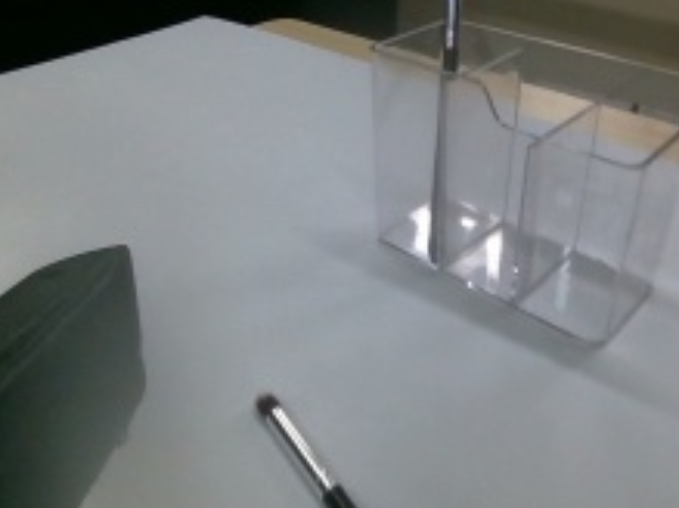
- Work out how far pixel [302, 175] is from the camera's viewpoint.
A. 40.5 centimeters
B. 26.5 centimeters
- A
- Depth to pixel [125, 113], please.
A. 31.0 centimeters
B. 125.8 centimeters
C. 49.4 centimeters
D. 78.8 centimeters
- C
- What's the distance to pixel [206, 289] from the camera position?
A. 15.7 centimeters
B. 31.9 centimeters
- B
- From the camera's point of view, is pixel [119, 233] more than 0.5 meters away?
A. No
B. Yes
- A
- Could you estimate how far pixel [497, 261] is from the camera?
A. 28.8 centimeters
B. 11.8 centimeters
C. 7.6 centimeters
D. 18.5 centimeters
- A
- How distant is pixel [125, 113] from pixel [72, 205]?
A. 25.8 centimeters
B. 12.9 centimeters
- B
